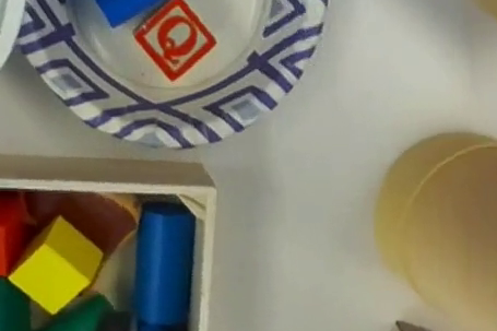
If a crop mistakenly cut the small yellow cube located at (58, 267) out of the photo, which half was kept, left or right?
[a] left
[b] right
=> [b] right
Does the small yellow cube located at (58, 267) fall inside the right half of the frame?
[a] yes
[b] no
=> [b] no
